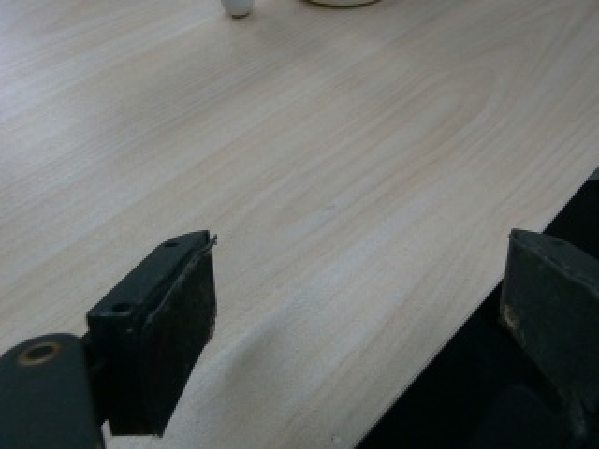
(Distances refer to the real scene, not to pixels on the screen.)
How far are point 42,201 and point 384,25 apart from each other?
17.8 cm

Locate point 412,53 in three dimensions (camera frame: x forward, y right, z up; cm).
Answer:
(19.6, 5.6, 8.4)

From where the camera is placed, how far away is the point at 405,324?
12.1 cm

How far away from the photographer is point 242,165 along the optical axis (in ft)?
0.528

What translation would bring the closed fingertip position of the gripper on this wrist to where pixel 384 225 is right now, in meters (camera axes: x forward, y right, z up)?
(0.029, 0.013, 0.007)

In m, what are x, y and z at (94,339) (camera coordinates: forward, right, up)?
(0.066, -0.032, -0.018)

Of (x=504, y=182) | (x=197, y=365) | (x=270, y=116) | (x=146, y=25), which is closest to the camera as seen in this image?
(x=197, y=365)

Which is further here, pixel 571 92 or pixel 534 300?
pixel 571 92

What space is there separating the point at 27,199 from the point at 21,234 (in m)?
0.016

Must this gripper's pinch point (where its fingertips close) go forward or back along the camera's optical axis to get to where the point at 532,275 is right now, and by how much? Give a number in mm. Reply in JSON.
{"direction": "back", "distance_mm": 32}

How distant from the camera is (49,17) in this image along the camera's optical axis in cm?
22.8

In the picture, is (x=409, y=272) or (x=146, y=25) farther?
(x=146, y=25)

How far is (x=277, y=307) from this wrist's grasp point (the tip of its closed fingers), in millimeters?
34

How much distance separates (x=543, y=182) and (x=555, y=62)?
0.080m

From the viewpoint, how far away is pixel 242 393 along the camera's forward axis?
0.373ft

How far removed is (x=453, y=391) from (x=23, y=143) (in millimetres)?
187

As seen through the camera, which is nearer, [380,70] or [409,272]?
[409,272]

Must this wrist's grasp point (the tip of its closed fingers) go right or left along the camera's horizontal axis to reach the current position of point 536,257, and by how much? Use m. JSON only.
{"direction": "right", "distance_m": 0.031}

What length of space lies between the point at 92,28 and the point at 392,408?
0.759 ft

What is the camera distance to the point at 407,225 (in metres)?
0.141

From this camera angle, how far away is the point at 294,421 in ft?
0.356

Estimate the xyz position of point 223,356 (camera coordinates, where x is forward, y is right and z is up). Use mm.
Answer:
(120, -22, -38)

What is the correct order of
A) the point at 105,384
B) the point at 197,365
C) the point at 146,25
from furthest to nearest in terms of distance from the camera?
the point at 146,25, the point at 197,365, the point at 105,384

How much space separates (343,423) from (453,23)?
7.96 inches

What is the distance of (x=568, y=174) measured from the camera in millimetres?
150

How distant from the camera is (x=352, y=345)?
0.119 m

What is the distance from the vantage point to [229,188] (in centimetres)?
15.5
